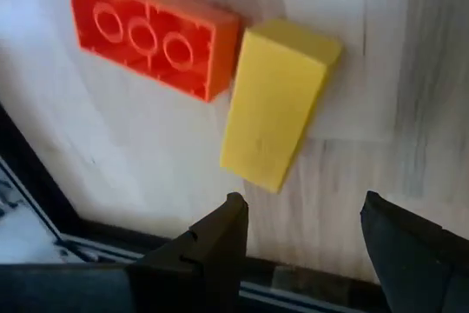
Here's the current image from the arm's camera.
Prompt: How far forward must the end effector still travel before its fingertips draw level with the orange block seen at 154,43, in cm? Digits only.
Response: 2.4

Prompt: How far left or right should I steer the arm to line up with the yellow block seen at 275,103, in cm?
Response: 1.1 left

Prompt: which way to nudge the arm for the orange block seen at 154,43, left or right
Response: left

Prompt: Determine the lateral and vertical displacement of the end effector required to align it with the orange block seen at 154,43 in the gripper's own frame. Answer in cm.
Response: 6.0 left, 6.0 up

